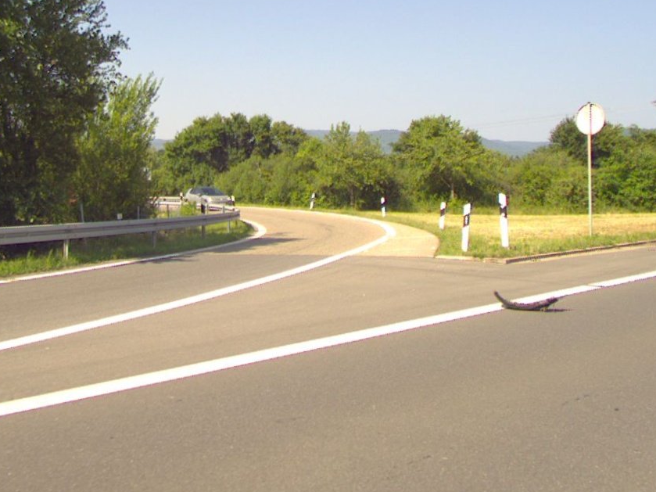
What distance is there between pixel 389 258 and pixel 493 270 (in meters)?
2.41

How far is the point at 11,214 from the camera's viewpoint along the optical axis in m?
15.6

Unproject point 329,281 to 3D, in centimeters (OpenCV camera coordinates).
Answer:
(-2, 50, 1188)

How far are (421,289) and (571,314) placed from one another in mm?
2306

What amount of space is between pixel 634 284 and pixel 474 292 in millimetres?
2666

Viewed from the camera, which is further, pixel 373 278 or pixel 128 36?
pixel 128 36

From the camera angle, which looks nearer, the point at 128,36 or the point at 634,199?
the point at 128,36

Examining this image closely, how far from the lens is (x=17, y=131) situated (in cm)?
1690

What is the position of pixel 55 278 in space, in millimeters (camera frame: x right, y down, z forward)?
(-4519, 546, 12483)

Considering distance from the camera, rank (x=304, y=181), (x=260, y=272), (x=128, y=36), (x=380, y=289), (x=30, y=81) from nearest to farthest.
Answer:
(x=380, y=289) < (x=260, y=272) < (x=30, y=81) < (x=128, y=36) < (x=304, y=181)

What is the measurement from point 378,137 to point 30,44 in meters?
46.5

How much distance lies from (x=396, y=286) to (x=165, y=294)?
3.27 m

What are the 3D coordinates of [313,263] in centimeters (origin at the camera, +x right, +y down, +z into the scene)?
(-29, 31, 1445)

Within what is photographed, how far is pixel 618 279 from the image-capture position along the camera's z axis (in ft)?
41.1

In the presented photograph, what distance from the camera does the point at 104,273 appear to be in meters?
13.2

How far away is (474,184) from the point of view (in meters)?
64.7

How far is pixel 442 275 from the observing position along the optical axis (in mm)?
12795

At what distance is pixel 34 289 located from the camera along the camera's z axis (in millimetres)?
10796

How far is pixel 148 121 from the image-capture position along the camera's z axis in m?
26.3

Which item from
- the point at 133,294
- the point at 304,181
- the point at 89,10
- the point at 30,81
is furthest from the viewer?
the point at 304,181

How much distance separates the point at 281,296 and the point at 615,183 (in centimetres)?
6140

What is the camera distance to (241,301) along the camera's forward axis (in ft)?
32.0

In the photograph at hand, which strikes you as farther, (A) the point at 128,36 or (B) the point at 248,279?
(A) the point at 128,36
